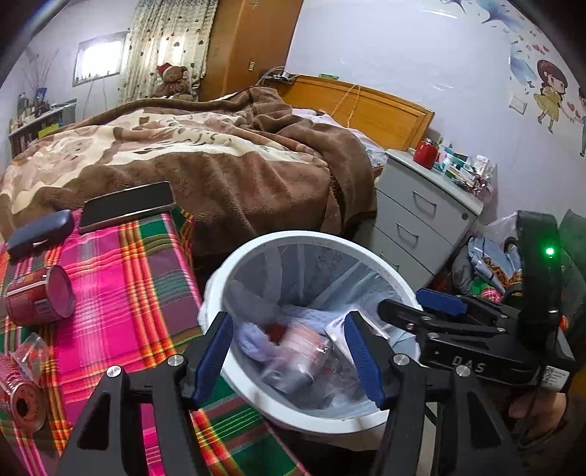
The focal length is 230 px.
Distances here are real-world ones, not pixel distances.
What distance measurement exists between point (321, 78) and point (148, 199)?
151.4 centimetres

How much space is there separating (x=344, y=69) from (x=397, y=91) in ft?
1.464

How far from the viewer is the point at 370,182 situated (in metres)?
0.742

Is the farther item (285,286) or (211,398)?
(285,286)

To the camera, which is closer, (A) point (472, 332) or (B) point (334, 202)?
(A) point (472, 332)

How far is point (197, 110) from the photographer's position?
1.094m

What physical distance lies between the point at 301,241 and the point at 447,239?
61.0 cm

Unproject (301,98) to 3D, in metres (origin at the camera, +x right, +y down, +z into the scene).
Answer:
(0.075, -1.161, 1.356)

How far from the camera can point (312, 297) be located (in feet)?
1.167

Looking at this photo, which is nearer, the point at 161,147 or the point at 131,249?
the point at 131,249

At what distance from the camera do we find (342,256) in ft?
1.006

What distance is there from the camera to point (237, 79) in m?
1.381

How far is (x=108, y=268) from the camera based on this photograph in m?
0.188

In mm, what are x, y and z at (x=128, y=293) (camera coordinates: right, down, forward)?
(-158, 35, 176)

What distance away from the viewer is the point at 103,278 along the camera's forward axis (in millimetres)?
177

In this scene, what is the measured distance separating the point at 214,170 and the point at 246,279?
37.4 centimetres

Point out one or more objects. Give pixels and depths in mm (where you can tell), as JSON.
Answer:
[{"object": "red-and-white carton", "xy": [303, 340]}, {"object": "phone", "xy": [126, 206], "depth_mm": 254}, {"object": "crushed red can", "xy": [22, 399]}, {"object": "plaid tablecloth", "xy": [121, 293], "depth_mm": 173}, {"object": "white trash bin", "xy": [234, 256], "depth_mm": 232}, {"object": "dark case", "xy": [38, 232]}]

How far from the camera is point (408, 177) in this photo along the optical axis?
26.20 inches
